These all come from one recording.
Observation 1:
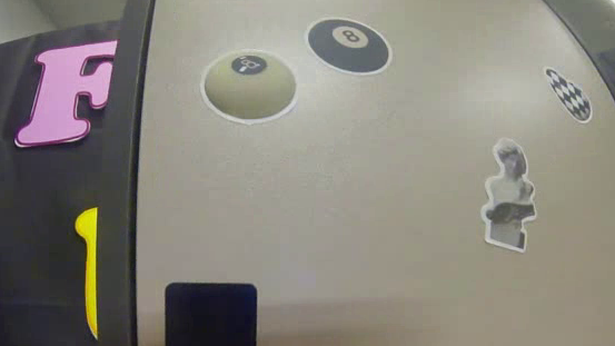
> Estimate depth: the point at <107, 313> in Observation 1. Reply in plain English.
That's 0.120 m.
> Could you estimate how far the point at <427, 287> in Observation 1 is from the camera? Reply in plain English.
It's about 0.150 m away.
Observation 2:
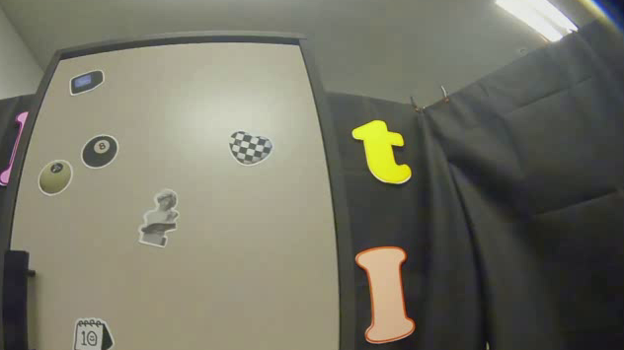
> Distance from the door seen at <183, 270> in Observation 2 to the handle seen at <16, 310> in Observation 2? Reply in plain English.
About 0.183 m.
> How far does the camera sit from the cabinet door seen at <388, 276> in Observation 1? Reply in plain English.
Around 0.149 m.
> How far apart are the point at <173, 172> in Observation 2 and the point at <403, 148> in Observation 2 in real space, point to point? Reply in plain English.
I get 0.995 m.
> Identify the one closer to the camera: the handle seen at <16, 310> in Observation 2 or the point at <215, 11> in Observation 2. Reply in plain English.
The handle seen at <16, 310> in Observation 2, it seems.
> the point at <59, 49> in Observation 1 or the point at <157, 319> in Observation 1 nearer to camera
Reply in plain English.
The point at <157, 319> in Observation 1 is nearer the lens.
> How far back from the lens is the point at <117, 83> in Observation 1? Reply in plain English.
The camera is 0.166 m from the point at <117, 83> in Observation 1.
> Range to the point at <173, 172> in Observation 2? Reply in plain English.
Depth: 0.308 m.
